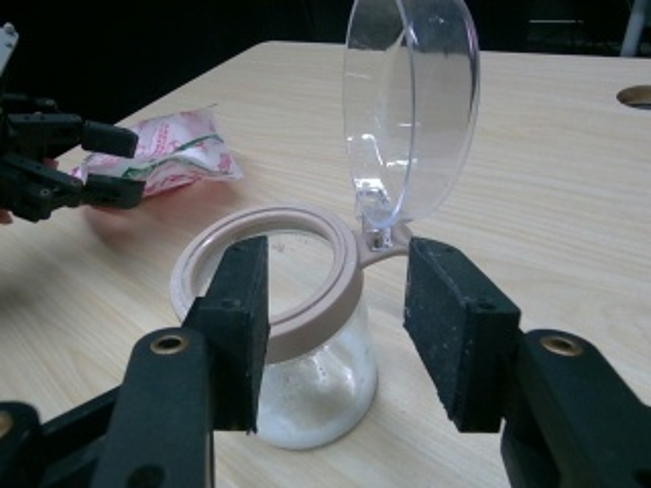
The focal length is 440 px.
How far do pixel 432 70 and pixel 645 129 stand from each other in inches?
13.47

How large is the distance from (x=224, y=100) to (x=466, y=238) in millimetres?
386

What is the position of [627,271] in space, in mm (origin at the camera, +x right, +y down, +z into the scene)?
(173, 16, 262)

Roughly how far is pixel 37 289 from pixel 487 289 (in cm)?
36.5

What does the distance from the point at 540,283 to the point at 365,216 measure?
14.7 cm

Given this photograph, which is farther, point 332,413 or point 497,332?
point 332,413

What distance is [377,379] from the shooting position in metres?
0.231

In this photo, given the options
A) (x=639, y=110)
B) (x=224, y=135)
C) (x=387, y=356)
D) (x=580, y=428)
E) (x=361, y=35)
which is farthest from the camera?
(x=224, y=135)

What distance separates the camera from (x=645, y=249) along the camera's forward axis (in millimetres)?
272

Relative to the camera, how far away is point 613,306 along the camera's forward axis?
0.809 feet

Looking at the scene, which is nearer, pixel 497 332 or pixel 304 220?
pixel 497 332

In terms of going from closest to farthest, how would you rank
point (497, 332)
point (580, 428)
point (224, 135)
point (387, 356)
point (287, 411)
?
point (580, 428)
point (497, 332)
point (287, 411)
point (387, 356)
point (224, 135)

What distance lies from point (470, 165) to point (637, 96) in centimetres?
19.1

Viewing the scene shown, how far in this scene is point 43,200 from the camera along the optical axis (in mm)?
271

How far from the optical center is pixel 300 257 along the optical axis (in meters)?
0.201

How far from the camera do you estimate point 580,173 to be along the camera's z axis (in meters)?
0.335

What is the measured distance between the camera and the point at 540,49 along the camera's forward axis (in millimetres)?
1860

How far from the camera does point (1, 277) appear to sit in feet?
1.173

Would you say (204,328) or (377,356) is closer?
(204,328)

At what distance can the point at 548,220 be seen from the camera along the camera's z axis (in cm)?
30.3

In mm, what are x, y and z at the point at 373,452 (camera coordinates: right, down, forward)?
(22, 97, 207)

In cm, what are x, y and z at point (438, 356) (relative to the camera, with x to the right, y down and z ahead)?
(2.2, 2.2, 8.6)

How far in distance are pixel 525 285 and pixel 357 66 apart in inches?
6.65
